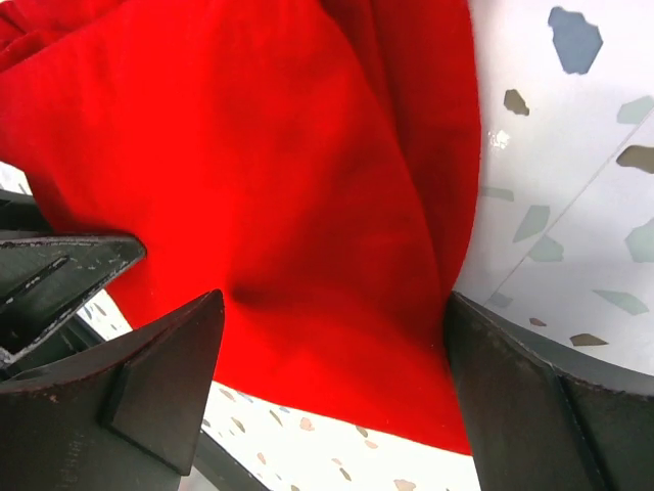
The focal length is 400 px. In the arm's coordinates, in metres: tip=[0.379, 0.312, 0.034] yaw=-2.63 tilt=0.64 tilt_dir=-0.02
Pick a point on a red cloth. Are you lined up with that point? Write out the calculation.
Red cloth: pixel (282, 145)
Going straight down, the gripper lands at: (337, 293)
Offset right in the picture ≈ -0.021 m
Offset up in the picture ≈ 0.054 m
Picture right, in the arm's axes = (cos(yaw), sin(yaw)) = (cos(-2.63), sin(-2.63)) = (-0.872, -0.490)
Picture up, in the arm's axes = (-sin(yaw), cos(yaw)) = (0.490, -0.872)
Move = offset right · picture right + offset up · picture up = -0.021 · (-0.872, -0.490) + 0.054 · (0.490, -0.872) = (0.045, -0.037) m
New position = tip + move = (0.379, 0.312) + (0.045, -0.037) = (0.424, 0.275) m
Length of the move = √(0.045² + (-0.037)²) = 0.058 m
Lined up (within 0.02 m)? 0.058 ≥ 0.02, so no
